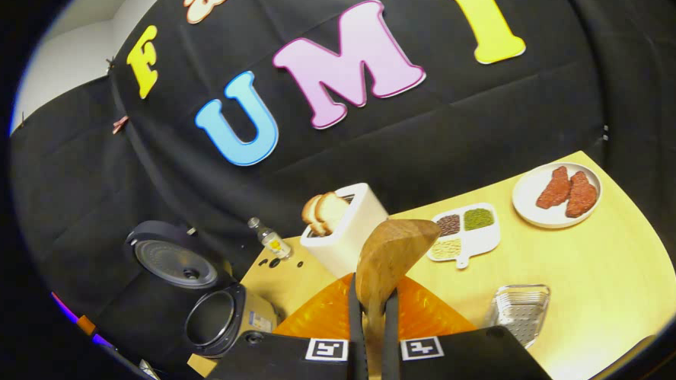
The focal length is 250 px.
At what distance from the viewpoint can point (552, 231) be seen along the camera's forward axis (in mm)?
315

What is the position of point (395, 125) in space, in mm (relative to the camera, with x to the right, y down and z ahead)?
(159, -204, 644)

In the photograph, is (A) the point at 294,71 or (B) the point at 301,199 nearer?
(A) the point at 294,71

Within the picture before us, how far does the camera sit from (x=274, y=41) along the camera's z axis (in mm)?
566

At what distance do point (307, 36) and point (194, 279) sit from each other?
767 mm

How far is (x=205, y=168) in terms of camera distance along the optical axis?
845 millimetres

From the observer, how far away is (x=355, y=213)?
52.0 centimetres

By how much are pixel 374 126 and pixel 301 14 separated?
0.439 metres

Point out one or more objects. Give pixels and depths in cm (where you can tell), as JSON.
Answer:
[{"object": "rice cooker", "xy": [218, 317], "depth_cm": 40.6}, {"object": "small bottle", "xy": [269, 240], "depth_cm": 75.3}, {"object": "wooden spoon", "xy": [393, 252], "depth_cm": 10.3}, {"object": "divided dish", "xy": [464, 231], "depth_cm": 46.0}, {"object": "metal mesh holder", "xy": [520, 310]}, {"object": "white toaster", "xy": [345, 231], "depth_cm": 48.1}]

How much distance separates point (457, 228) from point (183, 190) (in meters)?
0.986

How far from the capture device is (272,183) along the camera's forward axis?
85.8 cm

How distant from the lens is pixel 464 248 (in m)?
0.427

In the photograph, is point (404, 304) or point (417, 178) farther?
point (417, 178)

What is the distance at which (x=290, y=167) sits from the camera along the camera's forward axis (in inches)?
31.60

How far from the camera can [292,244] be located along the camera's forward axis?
0.883m

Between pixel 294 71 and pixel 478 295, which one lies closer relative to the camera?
pixel 478 295

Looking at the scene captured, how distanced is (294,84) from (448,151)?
504 millimetres

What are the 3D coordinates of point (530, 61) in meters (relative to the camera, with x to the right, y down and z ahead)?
(0.527, -0.396, 0.421)
